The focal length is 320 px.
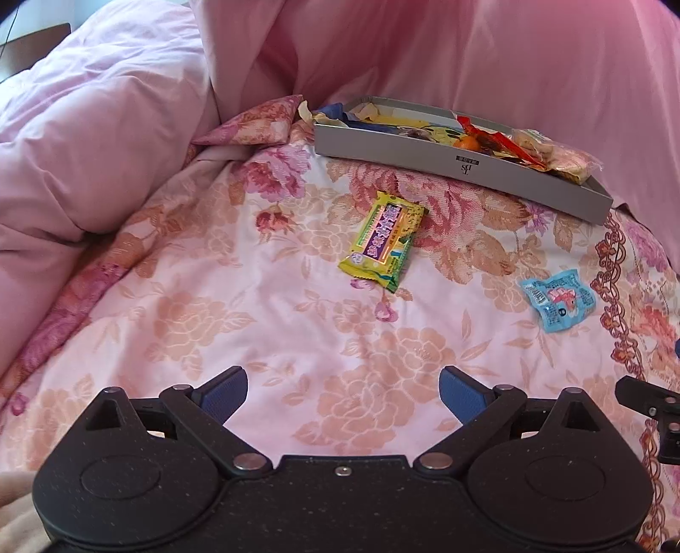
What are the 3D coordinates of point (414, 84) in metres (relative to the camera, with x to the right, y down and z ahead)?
(0.125, -0.370, 0.467)

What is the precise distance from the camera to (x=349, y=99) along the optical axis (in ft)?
1.525

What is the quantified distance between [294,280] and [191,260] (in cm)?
10.7

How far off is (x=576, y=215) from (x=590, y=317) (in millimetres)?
112

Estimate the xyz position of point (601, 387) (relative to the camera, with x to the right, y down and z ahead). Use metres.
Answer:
(0.226, 0.083, 0.201)

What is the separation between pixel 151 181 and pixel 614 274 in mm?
567

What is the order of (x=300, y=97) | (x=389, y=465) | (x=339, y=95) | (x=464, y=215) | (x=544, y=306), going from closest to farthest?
(x=389, y=465) → (x=544, y=306) → (x=464, y=215) → (x=300, y=97) → (x=339, y=95)

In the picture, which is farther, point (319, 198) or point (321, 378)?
point (319, 198)

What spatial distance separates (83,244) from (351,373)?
1.072 feet

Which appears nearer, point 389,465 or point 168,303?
point 389,465

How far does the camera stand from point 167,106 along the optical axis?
0.278 meters

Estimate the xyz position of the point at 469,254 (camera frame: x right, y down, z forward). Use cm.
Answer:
(13.1, -4.0, 31.2)

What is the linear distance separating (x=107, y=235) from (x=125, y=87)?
6.83 inches

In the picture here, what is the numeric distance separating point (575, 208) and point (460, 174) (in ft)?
0.452

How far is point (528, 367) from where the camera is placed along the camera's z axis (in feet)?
0.734

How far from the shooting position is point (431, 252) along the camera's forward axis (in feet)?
1.020

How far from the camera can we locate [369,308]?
0.868 ft

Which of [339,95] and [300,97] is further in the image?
[339,95]

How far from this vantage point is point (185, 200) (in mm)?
329

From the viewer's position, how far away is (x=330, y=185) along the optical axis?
34.0 centimetres

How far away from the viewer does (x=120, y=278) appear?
0.847 ft

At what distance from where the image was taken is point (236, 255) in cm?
30.5

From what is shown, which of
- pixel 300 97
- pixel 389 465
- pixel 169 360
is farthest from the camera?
pixel 300 97
